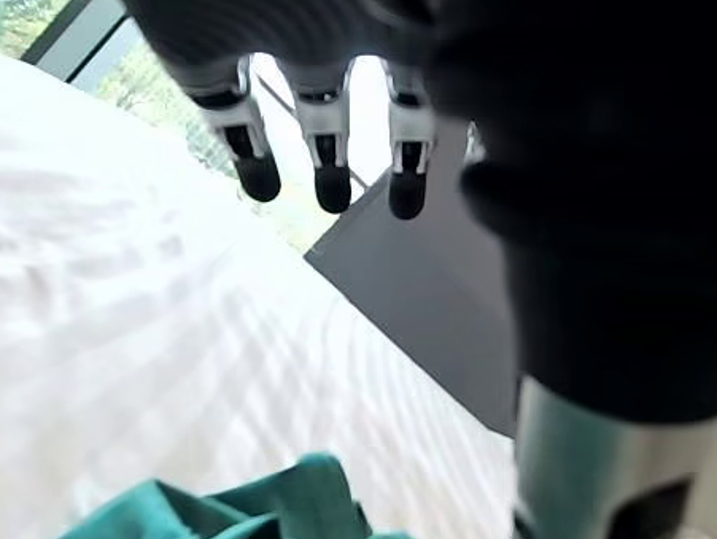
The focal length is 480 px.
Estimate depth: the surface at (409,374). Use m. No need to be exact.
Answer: 0.88 metres.
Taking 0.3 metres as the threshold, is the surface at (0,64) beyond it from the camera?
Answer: Yep.
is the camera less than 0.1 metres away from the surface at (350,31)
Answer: Yep.
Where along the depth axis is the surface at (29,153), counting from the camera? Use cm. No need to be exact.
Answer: 44 centimetres.
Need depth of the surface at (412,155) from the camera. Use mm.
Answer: 151 millimetres.
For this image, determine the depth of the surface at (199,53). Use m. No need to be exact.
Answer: 0.10 metres.
